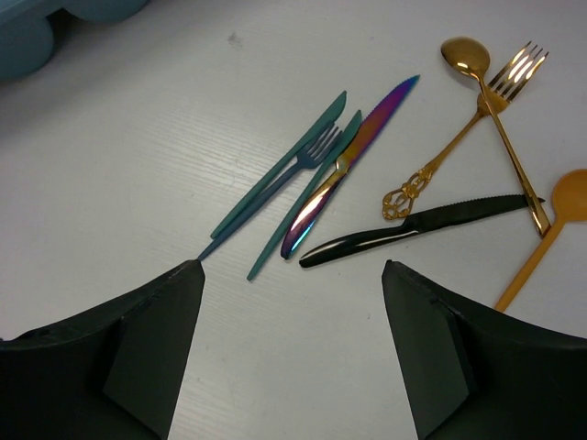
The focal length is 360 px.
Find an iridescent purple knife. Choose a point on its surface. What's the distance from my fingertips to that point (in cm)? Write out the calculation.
Where the fingertips would meet: at (290, 269), depth ≈ 14.9 cm
Iridescent purple knife: at (376, 121), depth ≈ 33.5 cm
Forward = object depth - fingertip depth = 33.5 - 14.9 = 18.6 cm
Right of the fingertips ≈ 8.0 cm
Down from the fingertips ≈ -11.1 cm
Distance = √(forward² + right² + down²) = √(18.6² + 8.0² + (-11.1)²) = 23.1 cm
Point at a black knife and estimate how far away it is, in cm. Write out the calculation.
Location: (468, 211)
Edges: (302, 257), (523, 195)
Apparent size = √((523 - 302)² + (257 - 195)²) = 230 px
True size ≈ 19.7 cm
Depth = focal length · true size / apparent size = 360 · 19.7 / 230 = 30.8 cm
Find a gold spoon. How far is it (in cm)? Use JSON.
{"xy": [465, 54], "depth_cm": 33.8}
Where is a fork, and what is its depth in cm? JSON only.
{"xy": [504, 87], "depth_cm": 33.0}
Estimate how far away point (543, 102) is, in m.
0.326
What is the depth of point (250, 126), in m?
0.348
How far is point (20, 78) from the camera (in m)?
0.387
